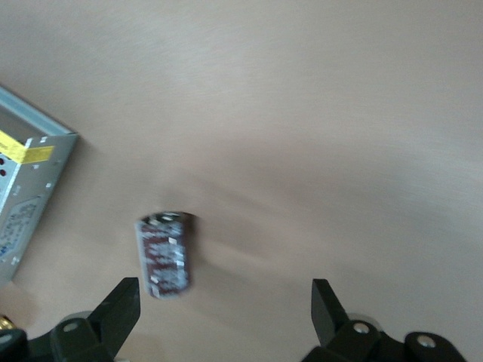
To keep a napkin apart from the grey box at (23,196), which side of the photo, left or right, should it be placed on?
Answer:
Right.
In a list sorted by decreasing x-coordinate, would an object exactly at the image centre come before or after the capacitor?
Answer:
Before.
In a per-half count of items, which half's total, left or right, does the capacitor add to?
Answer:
Left.
